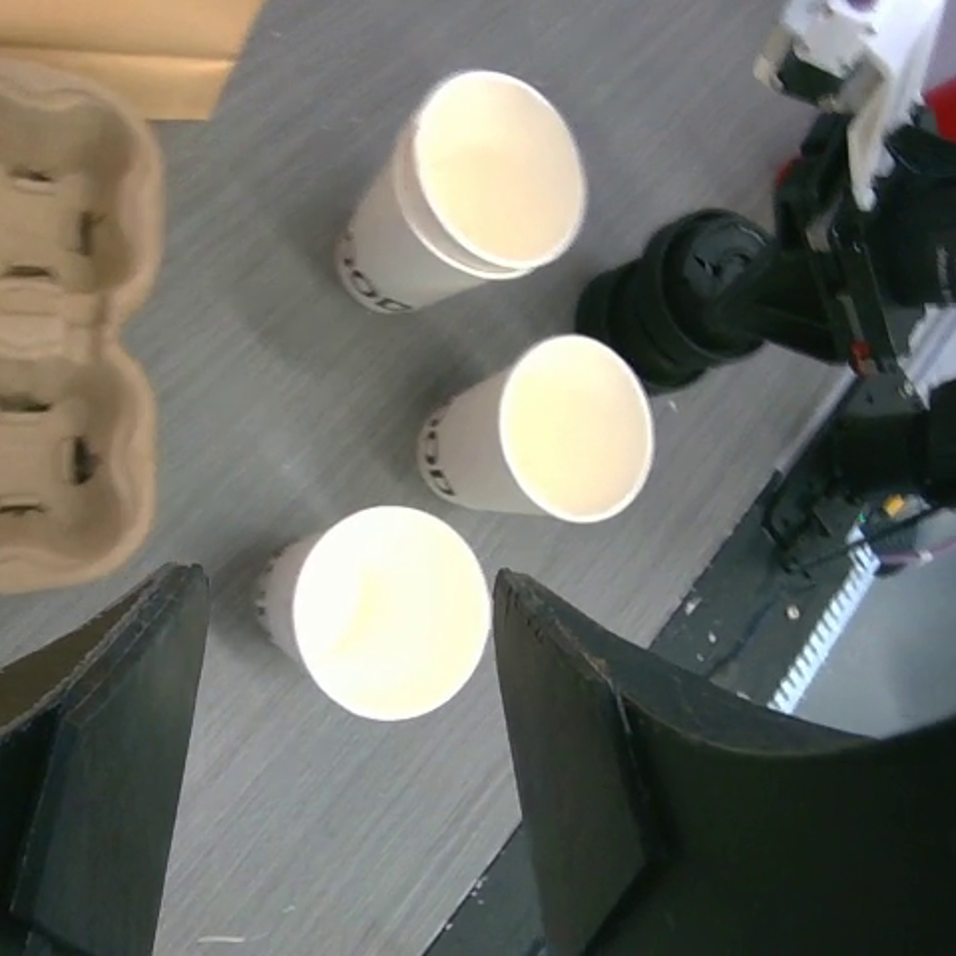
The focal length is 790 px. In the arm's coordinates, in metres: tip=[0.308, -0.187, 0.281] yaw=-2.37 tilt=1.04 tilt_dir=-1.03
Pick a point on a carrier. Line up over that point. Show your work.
Carrier: pixel (14, 319)
Going straight down, the gripper lands at: (155, 577)
Error right in the image: about -0.069 m
Error up in the image: about 0.100 m
Image right, in the arm's axes = (cos(yaw), sin(yaw)) = (cos(-2.37), sin(-2.37)) = (-0.717, -0.697)
Image up, in the arm's axes = (-sin(yaw), cos(yaw)) = (0.697, -0.717)
Move = error right * image right + error up * image up = -0.069 * (-0.717, -0.697) + 0.100 * (0.697, -0.717) = (0.119, -0.024) m
New position = tip + move = (0.308, -0.187) + (0.119, -0.024) = (0.427, -0.211) m
Distance to move = sqrt(0.119^2 + (-0.024)^2) = 0.121 m
Already lined up (within 0.02 m)? 0.121 >= 0.02, so no
